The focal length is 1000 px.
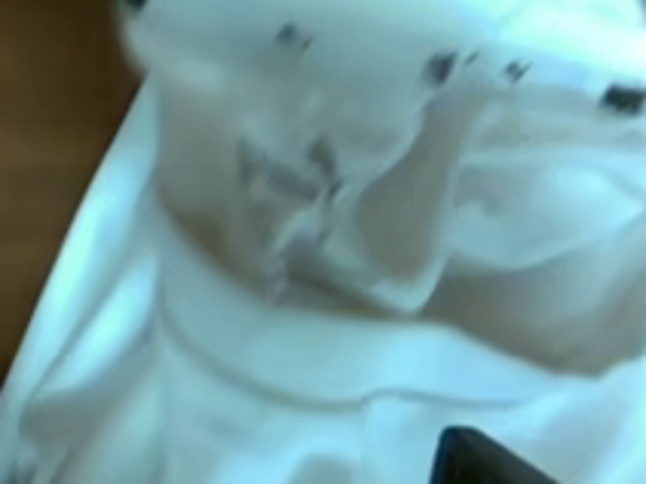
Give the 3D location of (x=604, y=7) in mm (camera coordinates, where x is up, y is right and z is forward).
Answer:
(46, 53, 207)

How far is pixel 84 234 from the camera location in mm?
168

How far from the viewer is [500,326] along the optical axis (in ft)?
0.655

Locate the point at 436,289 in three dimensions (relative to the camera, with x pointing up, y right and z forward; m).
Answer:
(-0.008, 0.019, 0.191)

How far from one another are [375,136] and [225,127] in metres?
0.026

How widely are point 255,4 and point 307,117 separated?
0.022m

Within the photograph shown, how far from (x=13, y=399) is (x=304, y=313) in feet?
0.173

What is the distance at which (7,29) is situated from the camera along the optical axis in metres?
0.150

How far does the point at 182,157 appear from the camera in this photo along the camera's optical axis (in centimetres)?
16.9

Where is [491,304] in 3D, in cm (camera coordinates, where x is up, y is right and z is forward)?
(-1.1, 2.9, 19.9)

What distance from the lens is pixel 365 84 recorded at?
0.174 metres

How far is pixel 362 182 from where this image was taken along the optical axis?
17.7 centimetres

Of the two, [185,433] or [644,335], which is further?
[644,335]

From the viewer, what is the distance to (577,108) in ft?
0.651

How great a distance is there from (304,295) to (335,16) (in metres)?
0.048

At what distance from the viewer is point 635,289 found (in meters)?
0.212

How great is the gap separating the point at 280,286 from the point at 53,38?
5.7 cm

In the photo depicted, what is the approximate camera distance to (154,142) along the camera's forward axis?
16.9 cm

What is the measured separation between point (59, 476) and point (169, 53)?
7.7 centimetres
